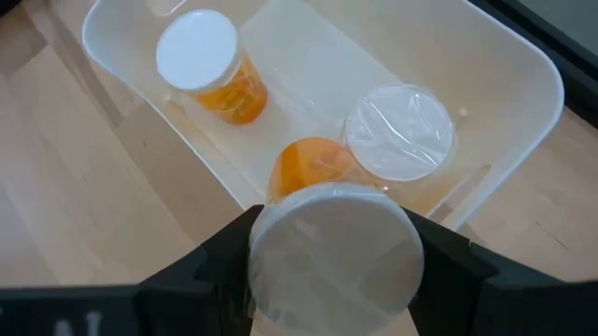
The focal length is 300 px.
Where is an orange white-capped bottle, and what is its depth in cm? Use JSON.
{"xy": [206, 68], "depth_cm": 14.7}
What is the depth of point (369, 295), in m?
0.078
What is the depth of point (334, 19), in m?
0.217
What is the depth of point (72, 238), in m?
0.219
